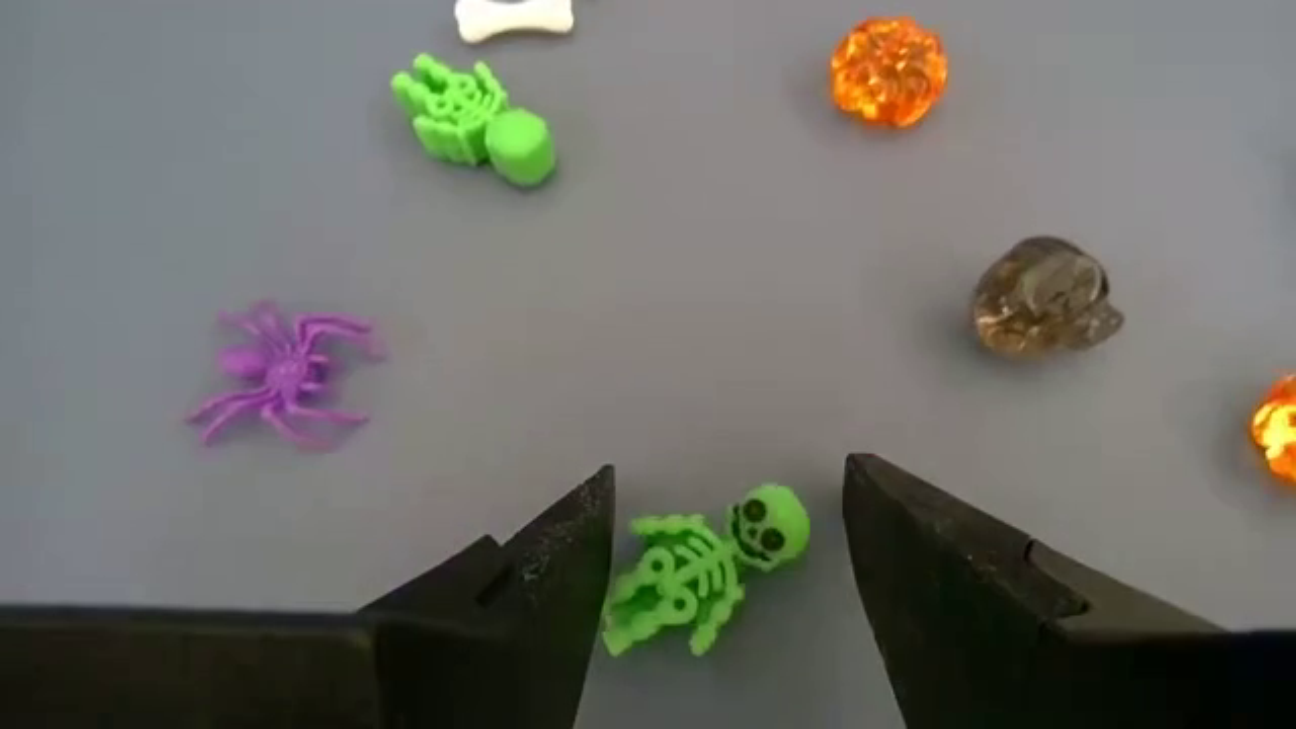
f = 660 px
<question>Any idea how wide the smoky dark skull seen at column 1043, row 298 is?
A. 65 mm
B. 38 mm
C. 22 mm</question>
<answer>C. 22 mm</answer>
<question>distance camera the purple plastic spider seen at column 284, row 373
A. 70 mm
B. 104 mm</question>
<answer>B. 104 mm</answer>
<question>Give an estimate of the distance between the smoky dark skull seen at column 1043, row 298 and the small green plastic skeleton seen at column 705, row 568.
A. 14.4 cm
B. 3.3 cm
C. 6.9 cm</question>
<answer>C. 6.9 cm</answer>
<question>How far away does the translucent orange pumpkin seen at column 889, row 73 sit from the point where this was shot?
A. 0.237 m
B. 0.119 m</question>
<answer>B. 0.119 m</answer>
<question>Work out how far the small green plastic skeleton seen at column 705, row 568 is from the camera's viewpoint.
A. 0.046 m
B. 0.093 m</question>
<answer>B. 0.093 m</answer>
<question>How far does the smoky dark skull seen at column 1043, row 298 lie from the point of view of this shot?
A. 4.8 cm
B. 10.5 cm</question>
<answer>B. 10.5 cm</answer>
